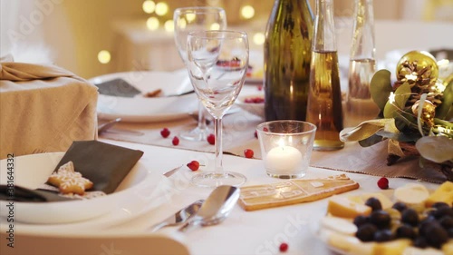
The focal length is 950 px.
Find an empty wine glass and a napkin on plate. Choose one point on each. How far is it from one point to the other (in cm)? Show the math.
Empty wine glass: at (217, 88), depth ≈ 115.5 cm
Napkin on plate: at (101, 162), depth ≈ 110.0 cm
Difference in the image plane ≈ 16.1 cm
Depth difference = 115.5 − 110.0 = 5.5 cm
Straight-line distance = √(difference in the image plane² + depth difference²) = √(16.1² + 5.5²) = 17.0 cm
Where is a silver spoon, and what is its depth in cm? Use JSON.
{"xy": [214, 208], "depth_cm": 103.9}
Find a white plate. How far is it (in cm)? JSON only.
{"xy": [146, 103], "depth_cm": 150.3}
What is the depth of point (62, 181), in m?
1.057
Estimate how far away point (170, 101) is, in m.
1.519
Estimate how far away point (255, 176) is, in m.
1.194
